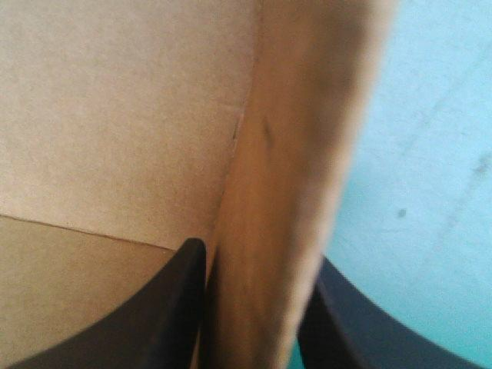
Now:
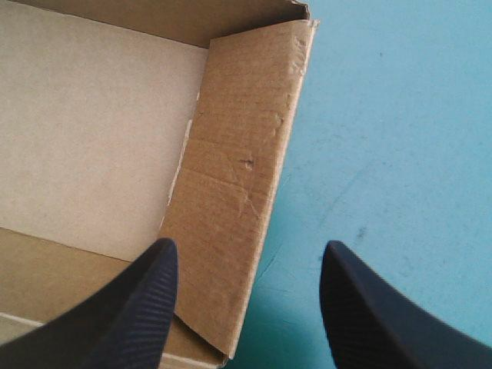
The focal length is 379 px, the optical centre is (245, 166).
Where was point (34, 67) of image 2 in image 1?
out of view
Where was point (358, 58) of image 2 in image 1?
out of view
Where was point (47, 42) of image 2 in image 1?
out of view
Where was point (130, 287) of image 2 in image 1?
on the gripper
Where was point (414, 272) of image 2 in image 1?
out of view
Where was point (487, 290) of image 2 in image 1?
out of view
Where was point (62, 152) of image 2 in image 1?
out of view
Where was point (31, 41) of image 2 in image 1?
out of view
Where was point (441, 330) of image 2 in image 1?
on the gripper
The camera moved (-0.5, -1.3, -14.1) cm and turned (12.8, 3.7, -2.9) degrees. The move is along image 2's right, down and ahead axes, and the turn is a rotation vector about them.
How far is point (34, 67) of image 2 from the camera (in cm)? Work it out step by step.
In image 1: out of view, so can't triangulate
Estimated depth ≈ 30.4 cm
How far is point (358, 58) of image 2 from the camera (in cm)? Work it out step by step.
In image 1: out of view, so can't triangulate
Estimated depth ≈ 30.6 cm
